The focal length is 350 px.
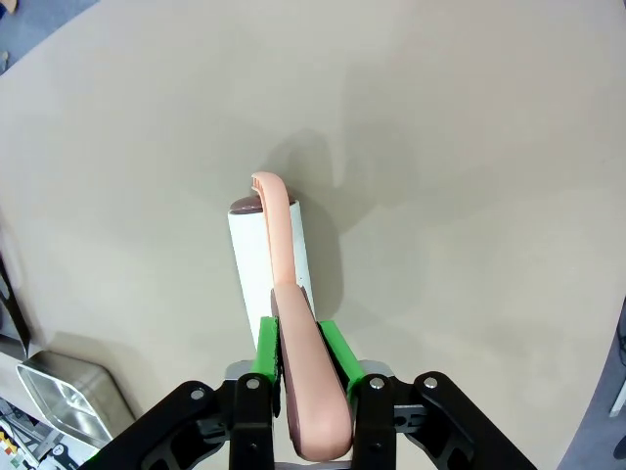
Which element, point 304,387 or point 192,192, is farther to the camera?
point 192,192

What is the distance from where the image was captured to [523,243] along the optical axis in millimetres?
198

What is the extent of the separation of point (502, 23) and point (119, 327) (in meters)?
0.403

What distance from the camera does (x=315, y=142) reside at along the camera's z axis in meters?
0.205

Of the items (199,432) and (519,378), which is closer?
(199,432)

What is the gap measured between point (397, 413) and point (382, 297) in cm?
13.9

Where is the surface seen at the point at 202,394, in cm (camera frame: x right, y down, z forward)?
(-3.3, 4.5, 9.5)

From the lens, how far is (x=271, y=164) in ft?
0.709

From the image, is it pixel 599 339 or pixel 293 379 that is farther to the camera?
pixel 599 339

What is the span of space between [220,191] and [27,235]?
10.73 inches

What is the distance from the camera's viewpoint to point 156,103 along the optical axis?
21.7 cm

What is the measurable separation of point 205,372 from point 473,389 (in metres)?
0.238

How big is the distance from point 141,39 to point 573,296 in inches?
13.91

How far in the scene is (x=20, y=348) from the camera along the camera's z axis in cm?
39.7

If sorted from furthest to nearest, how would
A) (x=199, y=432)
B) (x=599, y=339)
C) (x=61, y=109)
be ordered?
(x=61, y=109) → (x=599, y=339) → (x=199, y=432)

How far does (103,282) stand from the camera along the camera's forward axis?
297mm

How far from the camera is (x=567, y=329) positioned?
0.211 metres

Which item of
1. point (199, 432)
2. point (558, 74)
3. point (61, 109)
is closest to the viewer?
point (199, 432)

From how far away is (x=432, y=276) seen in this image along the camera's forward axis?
0.220 m

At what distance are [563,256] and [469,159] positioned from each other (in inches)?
3.70

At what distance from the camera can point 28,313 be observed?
371 millimetres

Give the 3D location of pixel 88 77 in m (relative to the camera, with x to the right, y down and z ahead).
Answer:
(-0.178, -0.129, 0.220)

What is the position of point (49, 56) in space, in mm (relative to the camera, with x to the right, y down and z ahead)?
(-234, -163, 219)
